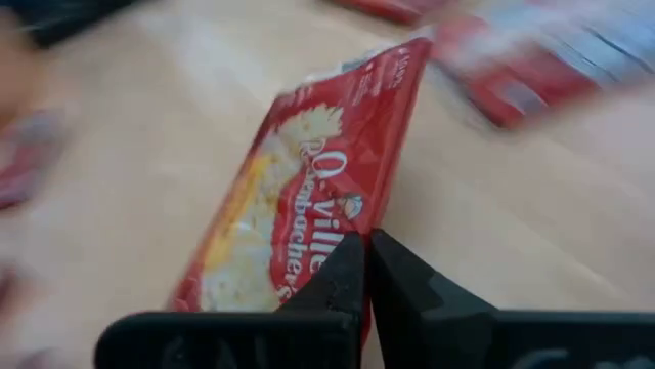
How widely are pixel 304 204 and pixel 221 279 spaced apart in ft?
0.149

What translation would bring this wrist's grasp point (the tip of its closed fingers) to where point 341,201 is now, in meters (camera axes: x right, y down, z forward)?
(-0.007, -0.013, 0.007)

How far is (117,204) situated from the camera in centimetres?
21.9

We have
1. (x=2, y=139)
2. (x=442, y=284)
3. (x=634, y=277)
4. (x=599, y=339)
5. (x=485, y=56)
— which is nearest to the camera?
(x=599, y=339)

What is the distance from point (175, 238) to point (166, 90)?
0.583 feet

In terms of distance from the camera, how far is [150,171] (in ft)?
0.764

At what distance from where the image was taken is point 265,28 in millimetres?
340

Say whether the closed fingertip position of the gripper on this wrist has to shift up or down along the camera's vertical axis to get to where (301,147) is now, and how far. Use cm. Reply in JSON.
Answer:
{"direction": "up", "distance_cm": 3.5}

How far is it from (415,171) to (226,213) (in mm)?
98

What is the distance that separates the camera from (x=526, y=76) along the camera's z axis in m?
0.185

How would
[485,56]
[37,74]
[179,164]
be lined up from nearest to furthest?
[485,56] < [179,164] < [37,74]

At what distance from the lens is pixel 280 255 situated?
12.1 centimetres

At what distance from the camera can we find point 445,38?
234mm

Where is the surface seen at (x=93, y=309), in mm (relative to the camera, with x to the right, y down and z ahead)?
(-123, 63, 171)

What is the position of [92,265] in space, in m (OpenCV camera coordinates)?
(-0.137, 0.046, 0.190)

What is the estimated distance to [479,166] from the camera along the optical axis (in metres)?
0.170

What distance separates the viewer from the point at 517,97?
177 mm

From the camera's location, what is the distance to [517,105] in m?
0.174

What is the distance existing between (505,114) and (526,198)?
0.048 metres

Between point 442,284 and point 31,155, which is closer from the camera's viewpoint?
point 442,284

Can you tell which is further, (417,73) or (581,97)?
(581,97)

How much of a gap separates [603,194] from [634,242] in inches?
0.95

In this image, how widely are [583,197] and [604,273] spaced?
36mm

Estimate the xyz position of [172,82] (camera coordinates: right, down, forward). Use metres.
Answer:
(-0.149, -0.099, 0.313)

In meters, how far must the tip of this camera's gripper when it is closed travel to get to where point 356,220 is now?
0.008

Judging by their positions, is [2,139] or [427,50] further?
[2,139]

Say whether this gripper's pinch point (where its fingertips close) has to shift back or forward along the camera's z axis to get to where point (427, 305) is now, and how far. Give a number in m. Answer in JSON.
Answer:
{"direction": "back", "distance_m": 0.049}
